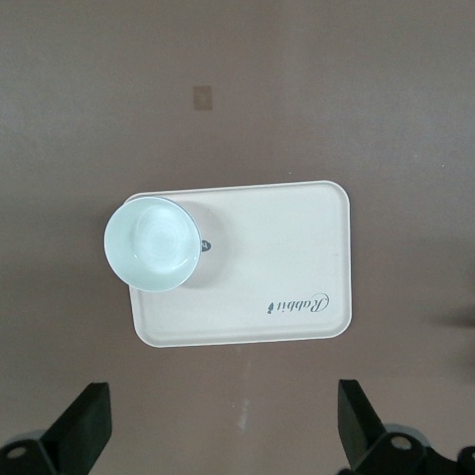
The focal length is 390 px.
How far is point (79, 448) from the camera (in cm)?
12.2
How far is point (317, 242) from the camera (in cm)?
52.9
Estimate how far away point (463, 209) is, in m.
0.518
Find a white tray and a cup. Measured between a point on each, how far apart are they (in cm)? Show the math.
White tray: at (272, 278), depth: about 54.0 cm
Cup: at (153, 243), depth: about 52.1 cm
Offset across the image: about 16.9 cm
Depth offset = 54.0 - 52.1 = 1.9 cm
Distance = sqrt(offset across the image^2 + depth offset^2) = sqrt(16.9^2 + 1.9^2) = 17.0 cm
